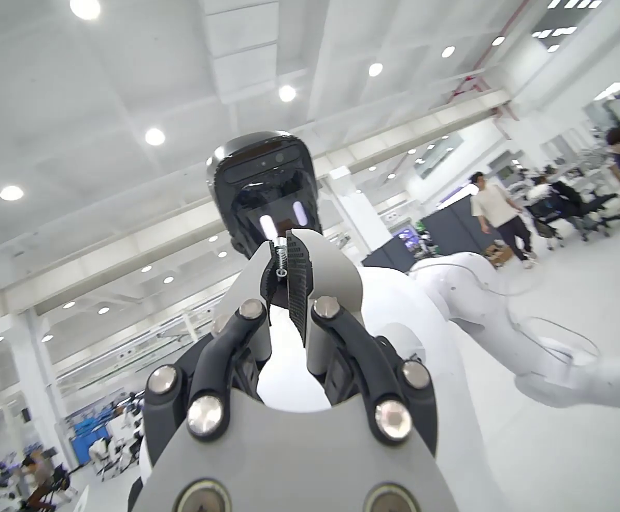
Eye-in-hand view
> Distance from camera to the spot at <155, 248>: does it exceed 2 metres? Answer yes or no.
yes
> Quick sanity check: the spot at <348, 4> more than 5 metres out from the camera? Answer yes or no.
no
> Note to self: check how much farther the spot at <200, 176> is from the camera than the spot at <223, 452>. Use a full sentence.
The spot at <200, 176> sits deeper in the scene than the spot at <223, 452>, by 4.42 metres.
> Is the spot at <63, 166> or the spot at <217, 319> the nearer one? Use a full sentence.
Depth-wise, of the spot at <63, 166> and the spot at <217, 319>, the nearer is the spot at <217, 319>.
